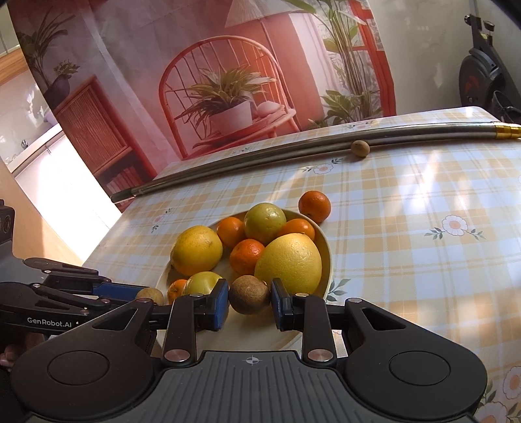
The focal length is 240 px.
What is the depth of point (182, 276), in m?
0.272
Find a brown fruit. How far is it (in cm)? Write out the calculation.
Location: (248, 294)
Opposite edges: (249, 275), (249, 314)
Size in pixels = 314 - 275 = 39 px
Physical size: about 2.2 cm
Depth = focal length * physical size / size in pixels = 240 * 2.2 / 39 = 13.5 cm
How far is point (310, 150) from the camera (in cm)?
38.4
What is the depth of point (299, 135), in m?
0.499
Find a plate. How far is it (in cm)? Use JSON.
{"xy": [256, 332], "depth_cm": 20.1}
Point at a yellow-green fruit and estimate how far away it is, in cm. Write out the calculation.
Location: (292, 259)
Opposite edges: (264, 248), (320, 275)
Size in pixels = sqrt((320 - 264)^2 + (275 - 248)^2) = 62 px
Physical size: about 5.2 cm
Depth = focal length * physical size / size in pixels = 240 * 5.2 / 62 = 20.1 cm
